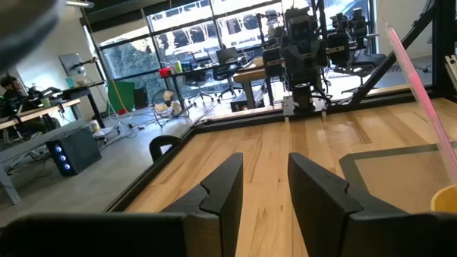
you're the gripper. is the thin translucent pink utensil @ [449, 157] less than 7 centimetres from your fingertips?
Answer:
no
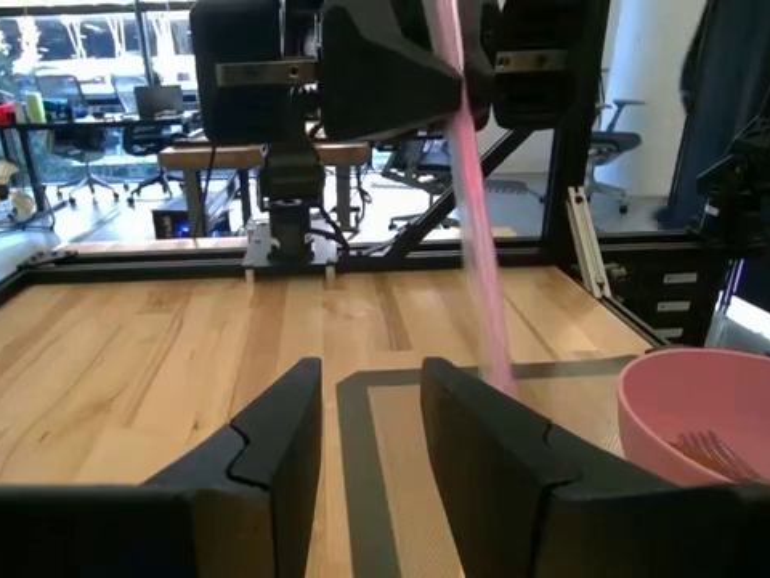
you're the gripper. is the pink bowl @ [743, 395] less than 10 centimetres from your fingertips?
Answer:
no
